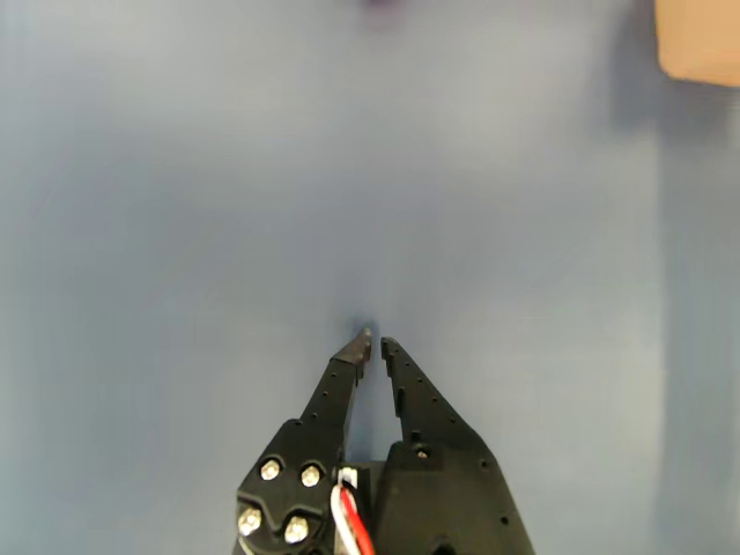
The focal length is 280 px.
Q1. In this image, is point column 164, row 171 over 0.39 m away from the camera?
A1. no

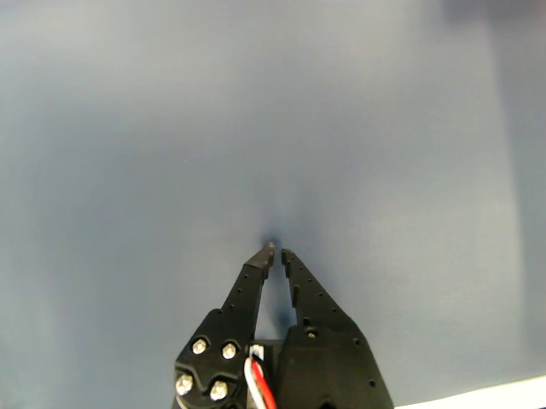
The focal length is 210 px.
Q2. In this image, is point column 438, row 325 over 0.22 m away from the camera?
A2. no

